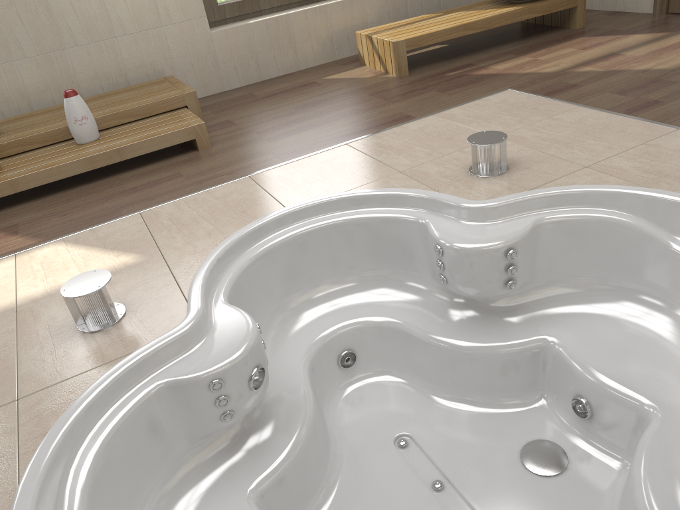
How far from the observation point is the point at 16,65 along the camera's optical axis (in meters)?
3.55

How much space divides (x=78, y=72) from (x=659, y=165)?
131 inches

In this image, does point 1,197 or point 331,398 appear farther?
point 1,197

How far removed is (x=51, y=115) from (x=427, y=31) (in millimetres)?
2321

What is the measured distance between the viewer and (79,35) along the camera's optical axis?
3634 mm

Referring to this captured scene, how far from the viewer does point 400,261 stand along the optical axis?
2.31 m

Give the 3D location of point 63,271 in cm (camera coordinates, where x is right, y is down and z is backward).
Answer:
(-101, 6, -214)

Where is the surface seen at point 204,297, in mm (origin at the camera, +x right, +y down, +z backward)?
(-419, 131, -1828)

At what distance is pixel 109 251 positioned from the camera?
7.30 ft

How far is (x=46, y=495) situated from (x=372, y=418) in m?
1.15

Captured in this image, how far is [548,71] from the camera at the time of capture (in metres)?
3.31

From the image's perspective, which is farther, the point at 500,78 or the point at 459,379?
the point at 500,78

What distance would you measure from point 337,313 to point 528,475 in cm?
89

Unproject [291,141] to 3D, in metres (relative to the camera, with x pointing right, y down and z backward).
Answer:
(-0.24, -0.58, -2.99)

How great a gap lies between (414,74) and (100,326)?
2671 millimetres

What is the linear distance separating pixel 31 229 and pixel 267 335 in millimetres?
1189

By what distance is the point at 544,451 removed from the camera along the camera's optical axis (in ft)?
6.22

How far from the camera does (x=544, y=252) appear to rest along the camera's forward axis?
2068 mm

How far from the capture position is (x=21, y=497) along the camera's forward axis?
4.02 ft

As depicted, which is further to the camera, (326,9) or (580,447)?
(326,9)

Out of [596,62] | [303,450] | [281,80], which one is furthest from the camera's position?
[281,80]

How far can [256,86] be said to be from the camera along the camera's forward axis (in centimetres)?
413

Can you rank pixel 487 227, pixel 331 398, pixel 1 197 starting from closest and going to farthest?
pixel 487 227 → pixel 331 398 → pixel 1 197
